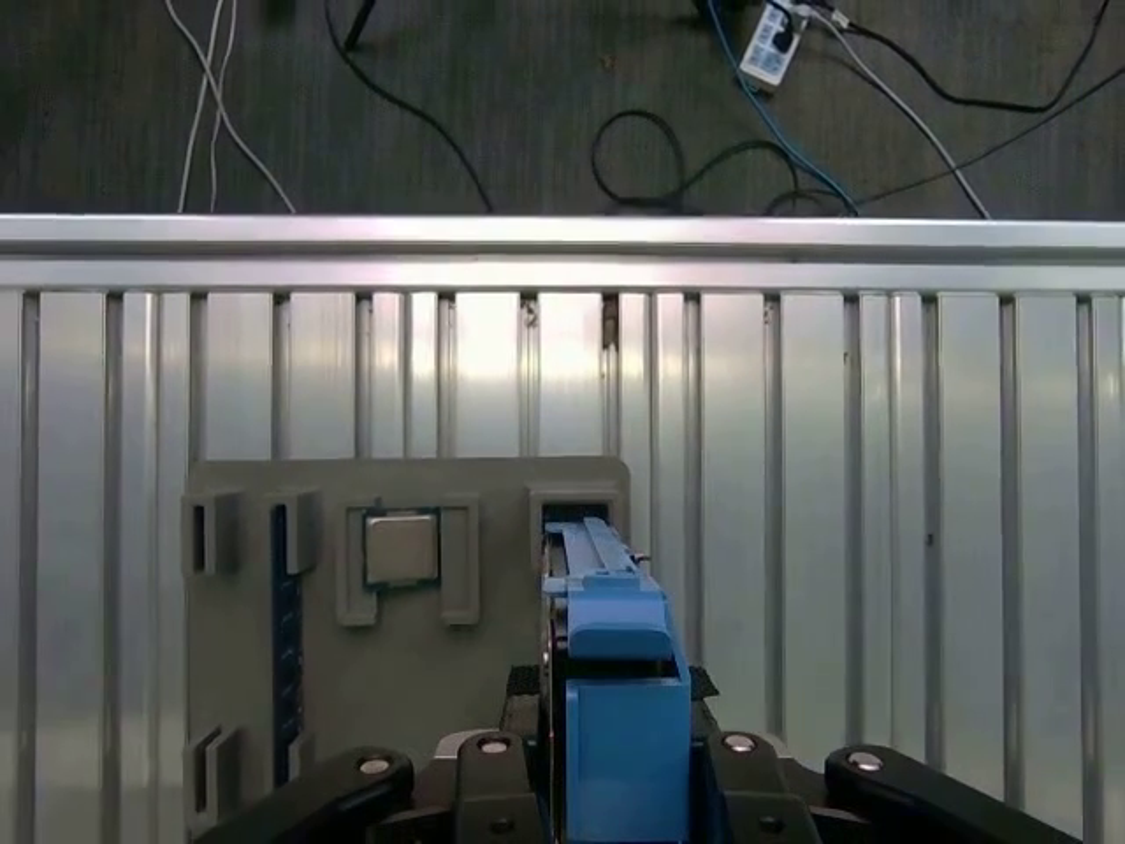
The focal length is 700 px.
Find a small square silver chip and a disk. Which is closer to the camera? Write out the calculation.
Small square silver chip: at (399, 545), depth ≈ 31.8 cm
Disk: at (617, 702), depth ≈ 12.0 cm
Depths: 12.0 < 31.8
Closer: disk
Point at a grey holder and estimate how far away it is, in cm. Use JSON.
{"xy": [246, 702], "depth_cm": 32.3}
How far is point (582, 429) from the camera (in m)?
0.341
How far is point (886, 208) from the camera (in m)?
1.206
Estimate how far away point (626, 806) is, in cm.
11.8
